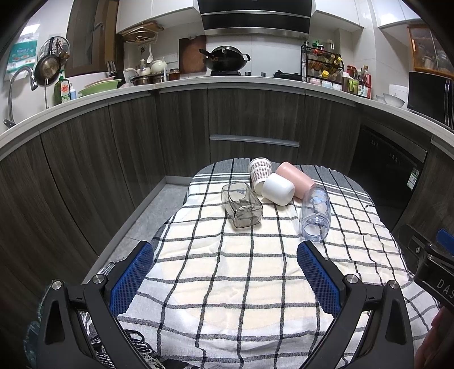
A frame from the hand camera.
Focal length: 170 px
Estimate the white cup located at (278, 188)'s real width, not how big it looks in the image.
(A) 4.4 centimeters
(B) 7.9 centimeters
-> (B)
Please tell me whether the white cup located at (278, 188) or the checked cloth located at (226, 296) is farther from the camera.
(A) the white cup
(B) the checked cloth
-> (A)
